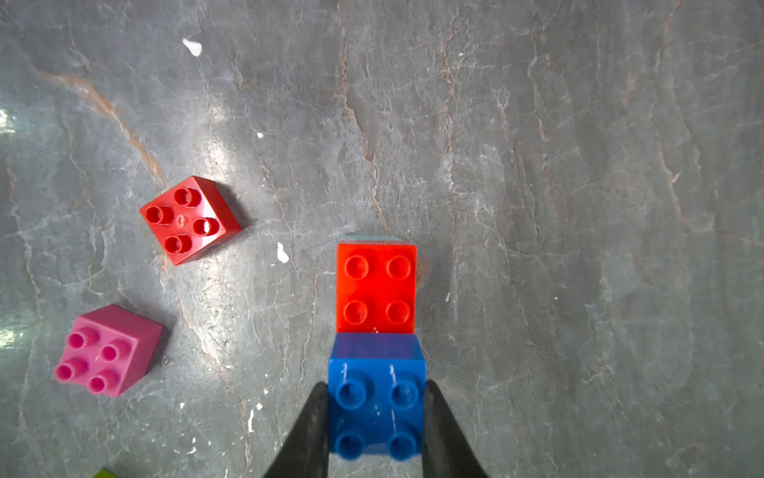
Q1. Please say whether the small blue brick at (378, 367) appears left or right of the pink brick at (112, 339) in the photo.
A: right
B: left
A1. A

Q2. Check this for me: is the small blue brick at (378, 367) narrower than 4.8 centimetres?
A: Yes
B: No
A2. A

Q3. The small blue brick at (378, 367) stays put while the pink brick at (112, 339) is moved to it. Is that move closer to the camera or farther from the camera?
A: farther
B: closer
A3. B

